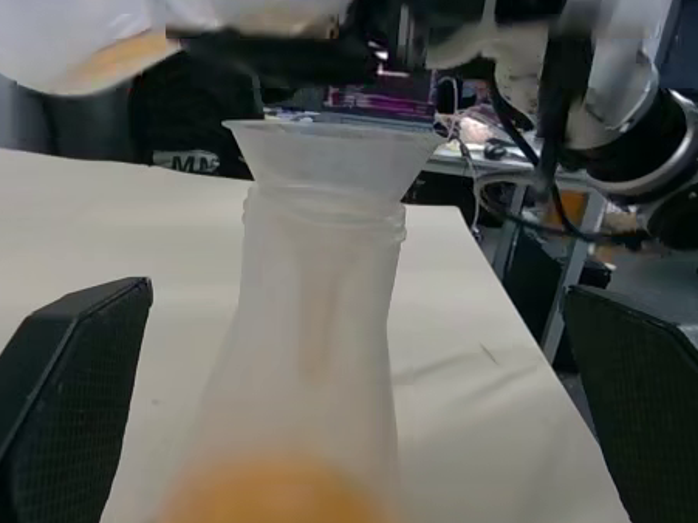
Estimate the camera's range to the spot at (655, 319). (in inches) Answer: 3 in
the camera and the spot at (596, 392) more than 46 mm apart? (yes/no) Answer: Yes
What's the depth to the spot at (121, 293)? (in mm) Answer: 86 mm
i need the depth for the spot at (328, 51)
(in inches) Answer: 7 in
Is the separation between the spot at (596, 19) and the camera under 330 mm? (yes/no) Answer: Yes
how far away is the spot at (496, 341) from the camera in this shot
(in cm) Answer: 40 cm
